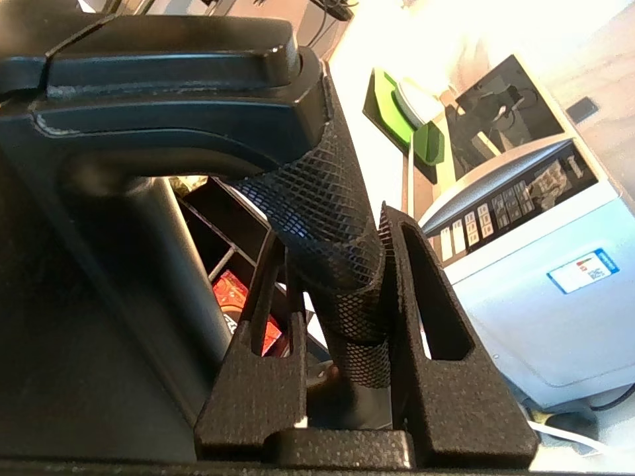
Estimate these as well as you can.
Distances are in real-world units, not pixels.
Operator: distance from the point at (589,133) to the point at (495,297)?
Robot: Around 27.1in.
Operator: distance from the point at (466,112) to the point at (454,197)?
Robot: Around 11.0in.
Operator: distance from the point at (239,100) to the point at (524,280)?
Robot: Around 21.6in.
